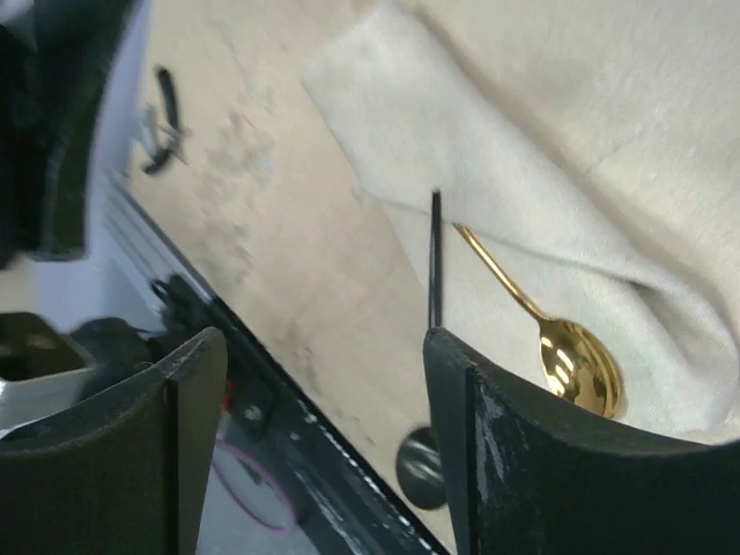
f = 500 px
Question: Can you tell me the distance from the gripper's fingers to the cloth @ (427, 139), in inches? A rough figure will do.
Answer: roughly 7 in

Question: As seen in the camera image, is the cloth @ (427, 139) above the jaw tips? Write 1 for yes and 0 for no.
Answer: 1.

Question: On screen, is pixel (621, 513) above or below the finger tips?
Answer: In the photo, pixel (621, 513) is below the finger tips.

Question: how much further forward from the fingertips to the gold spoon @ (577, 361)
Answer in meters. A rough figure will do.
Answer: 0.04 m ahead.

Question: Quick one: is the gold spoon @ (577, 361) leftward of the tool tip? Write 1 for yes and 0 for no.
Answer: 0

